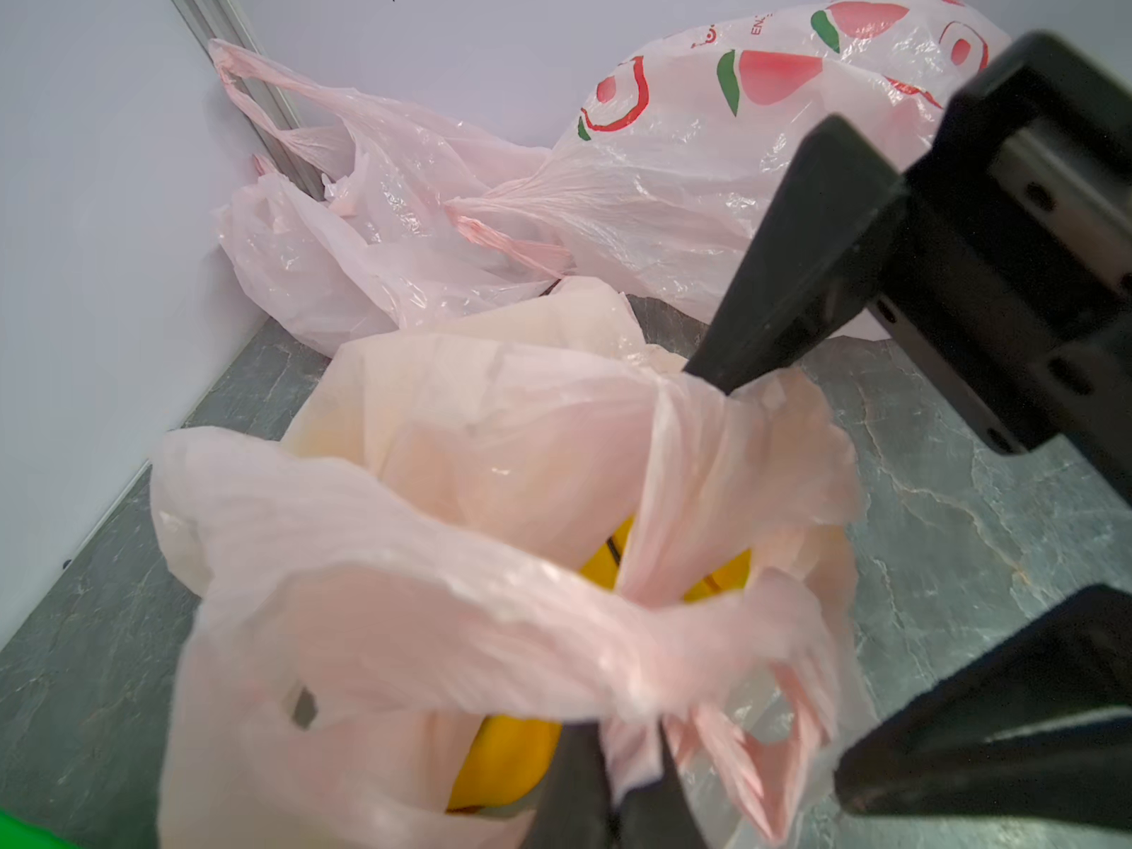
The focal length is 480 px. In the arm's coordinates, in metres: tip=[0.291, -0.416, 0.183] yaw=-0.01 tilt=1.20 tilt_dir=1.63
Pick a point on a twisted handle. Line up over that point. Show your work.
Twisted handle: pixel (637, 741)
Going straight down, the gripper lands at: (667, 787)
Error right in the image ≈ 0.010 m (measured parallel to the ground, though from here the point appears left of the landing spot)
Error up in the image ≈ -0.012 m (measured parallel to the ground, though from here the point appears above the landing spot)
Image right, in the arm's axes = (cos(yaw), sin(yaw)) = (cos(-0.01), sin(-0.01)) = (1.000, -0.010)
Image up, in the arm's axes = (-sin(yaw), cos(yaw)) = (0.010, 1.000)
Move = error right · image right + error up · image up = 0.010 · (1.000, -0.010) + (-0.012) · (0.010, 1.000) = (0.010, -0.012) m
New position = tip + move = (0.291, -0.416) + (0.010, -0.012) = (0.301, -0.428) m
Distance to move = √(0.010² + (-0.012)²) = 0.016 m
Lined up to begin with (within 0.02 m)? 0.016 < 0.02, so yes
